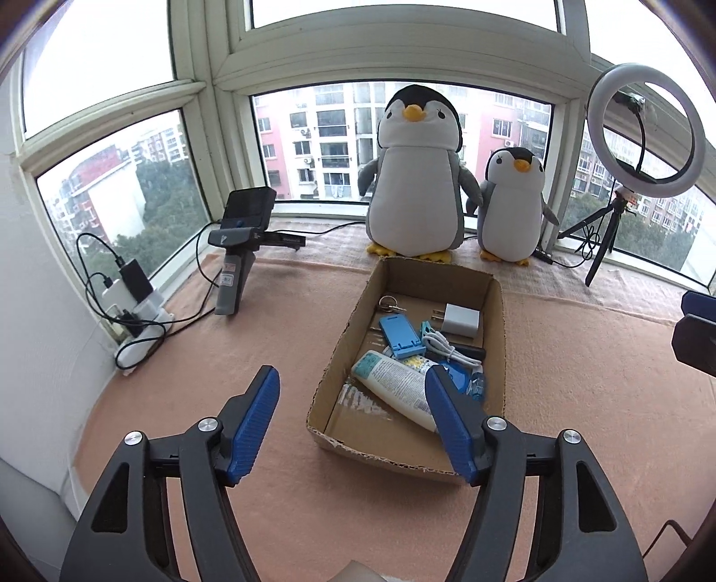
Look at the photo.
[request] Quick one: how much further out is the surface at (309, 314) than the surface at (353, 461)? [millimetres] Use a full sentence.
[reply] From the viewpoint, the surface at (309, 314) is farther than the surface at (353, 461) by approximately 153 millimetres.
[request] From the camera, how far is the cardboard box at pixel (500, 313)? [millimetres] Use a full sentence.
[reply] The range from the camera to the cardboard box at pixel (500, 313) is 289 millimetres.
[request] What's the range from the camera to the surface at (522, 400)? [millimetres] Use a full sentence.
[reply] The surface at (522, 400) is at a depth of 266 millimetres.
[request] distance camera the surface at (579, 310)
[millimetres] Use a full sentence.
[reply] The distance from the camera to the surface at (579, 310) is 356 millimetres.
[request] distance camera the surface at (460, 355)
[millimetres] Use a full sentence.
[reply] The photo places the surface at (460, 355) at a depth of 300 millimetres.
